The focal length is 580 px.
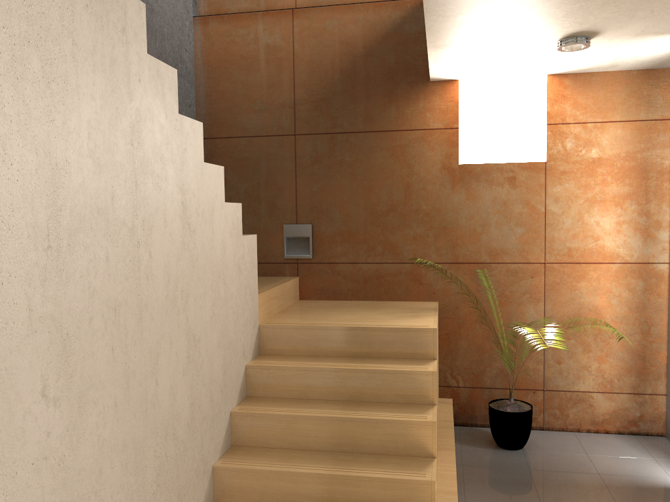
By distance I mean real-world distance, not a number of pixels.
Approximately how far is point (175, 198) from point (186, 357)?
682 mm

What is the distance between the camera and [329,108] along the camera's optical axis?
4.32 metres

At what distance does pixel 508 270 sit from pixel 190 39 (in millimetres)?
2935

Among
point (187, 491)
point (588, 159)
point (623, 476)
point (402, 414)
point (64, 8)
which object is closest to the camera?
point (64, 8)

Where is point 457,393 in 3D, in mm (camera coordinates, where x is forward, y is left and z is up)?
(4276, -904, -1054)

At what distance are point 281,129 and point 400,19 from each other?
1.17 meters

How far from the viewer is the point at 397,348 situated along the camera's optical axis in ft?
10.9

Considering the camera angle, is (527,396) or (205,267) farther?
(527,396)

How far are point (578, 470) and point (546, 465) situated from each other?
0.18 metres

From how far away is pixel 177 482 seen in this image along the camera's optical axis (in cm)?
240

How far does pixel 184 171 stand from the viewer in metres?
2.48

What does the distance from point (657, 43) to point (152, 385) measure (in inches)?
128

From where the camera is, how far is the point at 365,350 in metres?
3.36

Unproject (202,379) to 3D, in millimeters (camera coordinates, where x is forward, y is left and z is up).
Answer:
(2654, 606, -588)

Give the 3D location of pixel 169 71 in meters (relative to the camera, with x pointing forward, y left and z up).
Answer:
(2.34, 0.67, 0.72)

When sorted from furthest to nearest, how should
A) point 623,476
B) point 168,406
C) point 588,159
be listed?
point 588,159, point 623,476, point 168,406

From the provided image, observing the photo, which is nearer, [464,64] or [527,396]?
[464,64]

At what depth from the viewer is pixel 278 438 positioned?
296 centimetres

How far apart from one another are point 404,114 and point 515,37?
1.17m

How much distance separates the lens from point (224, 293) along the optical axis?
9.58ft

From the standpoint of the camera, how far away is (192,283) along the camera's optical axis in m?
2.55

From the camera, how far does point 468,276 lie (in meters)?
4.21

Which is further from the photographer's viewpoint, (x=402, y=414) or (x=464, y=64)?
(x=464, y=64)
